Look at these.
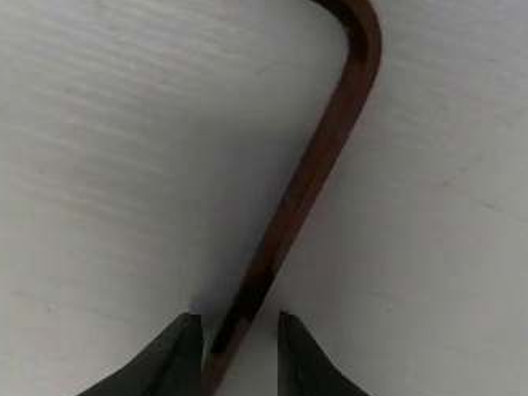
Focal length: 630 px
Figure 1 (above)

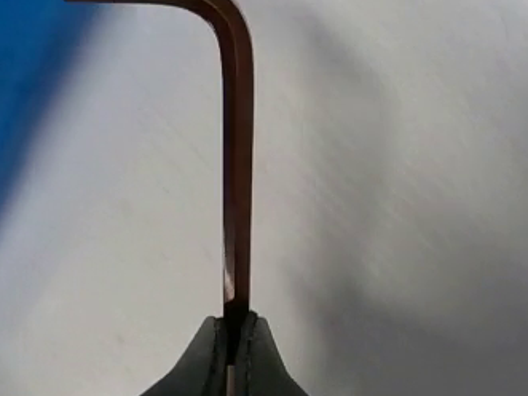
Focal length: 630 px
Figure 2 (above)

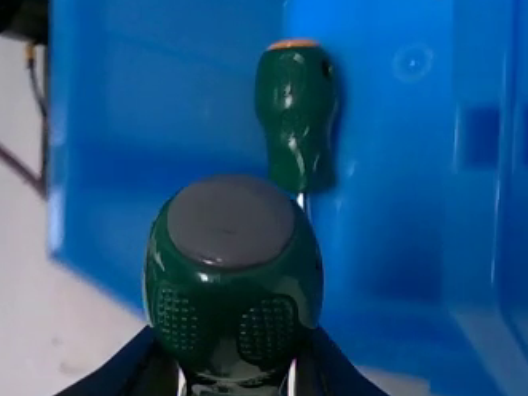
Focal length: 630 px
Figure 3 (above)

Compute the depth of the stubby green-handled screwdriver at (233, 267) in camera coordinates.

0.105 meters.

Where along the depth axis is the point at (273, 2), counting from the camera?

0.279 meters.

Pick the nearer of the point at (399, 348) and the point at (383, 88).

The point at (399, 348).

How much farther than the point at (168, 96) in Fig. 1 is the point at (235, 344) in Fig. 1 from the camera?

0.028 meters.

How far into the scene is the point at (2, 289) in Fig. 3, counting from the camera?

0.452 meters.

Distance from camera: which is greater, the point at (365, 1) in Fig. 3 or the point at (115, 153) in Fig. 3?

The point at (365, 1) in Fig. 3.

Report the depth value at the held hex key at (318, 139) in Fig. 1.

0.122 meters.

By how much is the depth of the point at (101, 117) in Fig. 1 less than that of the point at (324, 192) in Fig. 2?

0.058 meters.

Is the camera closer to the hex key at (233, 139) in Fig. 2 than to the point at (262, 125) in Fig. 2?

Yep.

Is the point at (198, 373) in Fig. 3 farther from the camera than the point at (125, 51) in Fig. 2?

Nope.

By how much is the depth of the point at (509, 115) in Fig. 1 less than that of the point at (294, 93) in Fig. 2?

0.065 meters.

